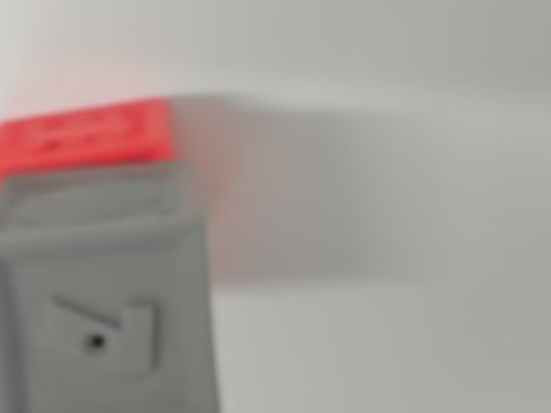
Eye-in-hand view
### I wonder if the point at (x=62, y=183) is further away from the camera than the point at (x=342, y=174).
No

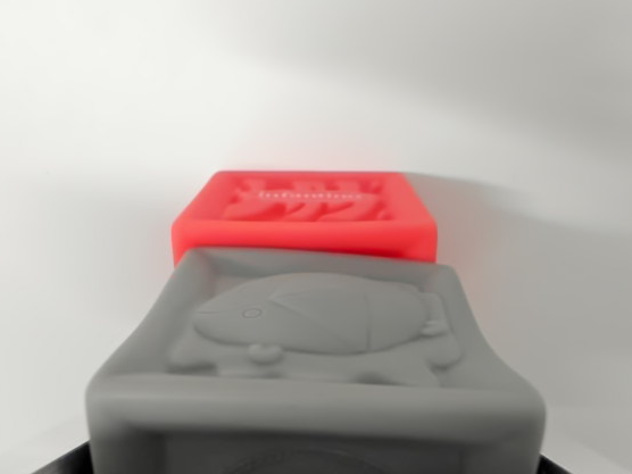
### I wonder if the point at (x=17, y=392) is further away from the camera than the point at (x=231, y=449).
Yes

